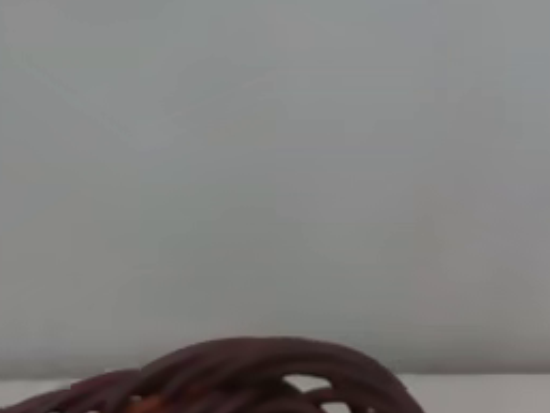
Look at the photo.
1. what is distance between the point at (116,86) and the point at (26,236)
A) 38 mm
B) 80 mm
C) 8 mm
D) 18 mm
B
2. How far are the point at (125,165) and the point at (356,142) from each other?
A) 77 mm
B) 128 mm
A
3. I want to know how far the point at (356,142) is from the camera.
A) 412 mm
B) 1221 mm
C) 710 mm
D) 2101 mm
A
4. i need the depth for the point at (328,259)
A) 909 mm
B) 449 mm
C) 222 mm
B
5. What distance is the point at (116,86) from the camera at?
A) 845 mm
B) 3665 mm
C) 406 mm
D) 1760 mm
C
